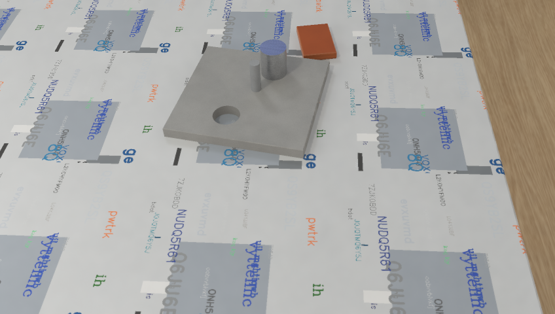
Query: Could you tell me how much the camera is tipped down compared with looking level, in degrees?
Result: 47
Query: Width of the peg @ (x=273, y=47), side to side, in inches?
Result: 1.0
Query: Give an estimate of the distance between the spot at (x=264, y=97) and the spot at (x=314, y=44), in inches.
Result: 3.8
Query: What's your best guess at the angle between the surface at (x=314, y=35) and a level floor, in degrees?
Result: 0
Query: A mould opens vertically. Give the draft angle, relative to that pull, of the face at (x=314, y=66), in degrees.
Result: 90
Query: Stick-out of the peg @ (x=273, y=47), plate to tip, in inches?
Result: 1.1
